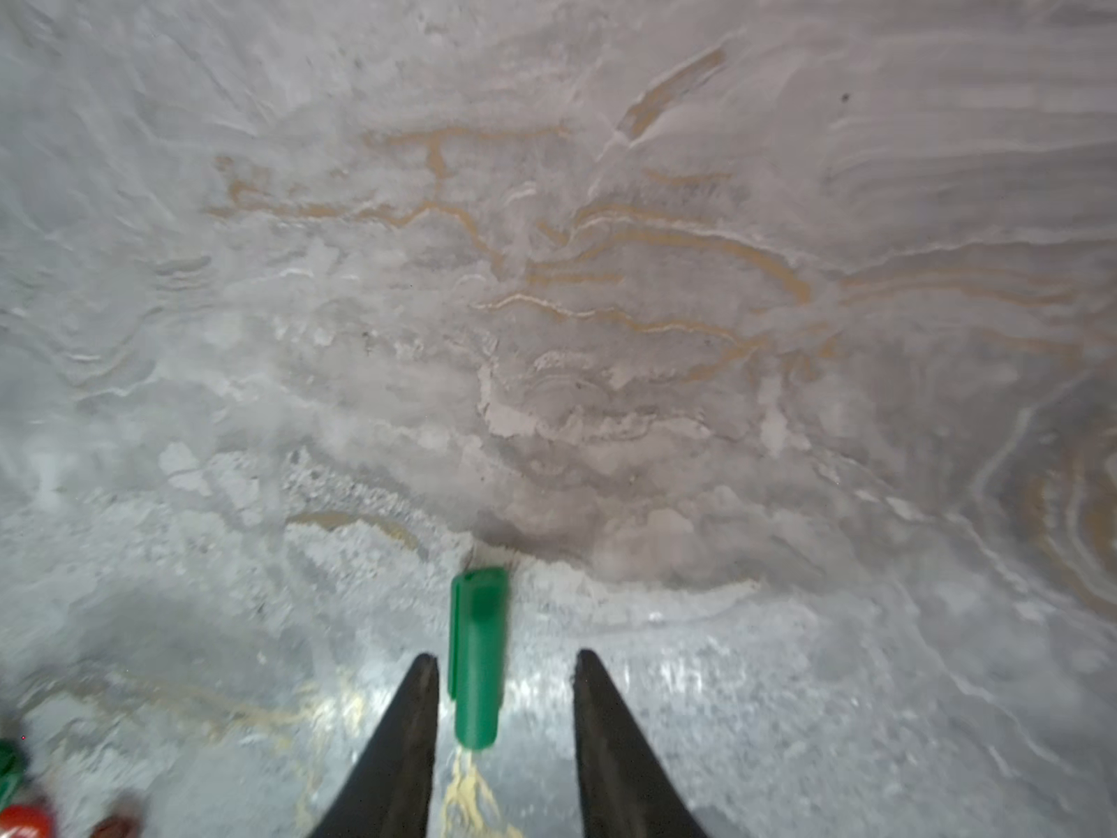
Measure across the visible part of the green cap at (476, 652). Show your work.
True size: about 4.3 cm
Opposite edges: (472, 751), (481, 568)
Size in the image = sqrt((481 - 472)^2 + (751 - 568)^2) = 183 px
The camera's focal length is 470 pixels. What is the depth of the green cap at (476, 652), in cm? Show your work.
Distance from the camera = focal length * true size / size in the image = 470 * 4.3 / 183 = 11.0 cm
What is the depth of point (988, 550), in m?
0.10
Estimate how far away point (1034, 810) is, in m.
0.11
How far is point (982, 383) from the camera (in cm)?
9.8
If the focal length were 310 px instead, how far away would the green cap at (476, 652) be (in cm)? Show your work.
Distance from the camera = focal length * true size / size in the image = 310 * 4.3 / 183 = 7.3 cm
